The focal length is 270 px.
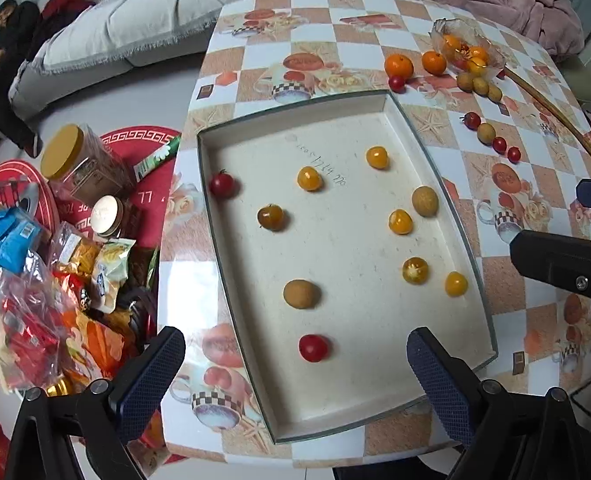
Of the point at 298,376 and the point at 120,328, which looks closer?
the point at 298,376

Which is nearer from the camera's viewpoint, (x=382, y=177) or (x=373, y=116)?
(x=382, y=177)

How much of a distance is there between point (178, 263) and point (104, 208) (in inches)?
11.27

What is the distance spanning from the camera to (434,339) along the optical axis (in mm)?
92

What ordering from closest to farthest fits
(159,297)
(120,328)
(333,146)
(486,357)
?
(486,357) → (159,297) → (333,146) → (120,328)

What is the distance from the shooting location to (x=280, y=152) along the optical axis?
26.7 centimetres

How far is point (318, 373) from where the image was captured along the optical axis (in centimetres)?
21.2

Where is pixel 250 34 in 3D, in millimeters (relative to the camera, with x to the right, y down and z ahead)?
(-70, -323, 332)

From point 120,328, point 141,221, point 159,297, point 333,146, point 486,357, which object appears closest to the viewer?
point 486,357

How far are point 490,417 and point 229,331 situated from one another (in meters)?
0.215

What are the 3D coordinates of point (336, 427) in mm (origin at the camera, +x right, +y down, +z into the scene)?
(32, 144, 172)

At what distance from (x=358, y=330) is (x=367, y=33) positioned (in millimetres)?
419

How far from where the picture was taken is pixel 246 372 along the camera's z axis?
0.183 metres

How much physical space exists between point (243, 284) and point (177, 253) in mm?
76

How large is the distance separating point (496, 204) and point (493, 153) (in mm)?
73

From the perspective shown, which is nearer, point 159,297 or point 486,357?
point 486,357

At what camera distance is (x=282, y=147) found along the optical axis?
26.8cm

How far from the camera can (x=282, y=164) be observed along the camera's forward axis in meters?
0.262

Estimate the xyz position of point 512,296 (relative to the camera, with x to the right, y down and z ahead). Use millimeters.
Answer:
(237, 59, 222)

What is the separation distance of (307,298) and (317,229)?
0.065m

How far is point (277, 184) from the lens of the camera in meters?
0.257

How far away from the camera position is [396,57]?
0.889 ft

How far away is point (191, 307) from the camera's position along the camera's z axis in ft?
0.769
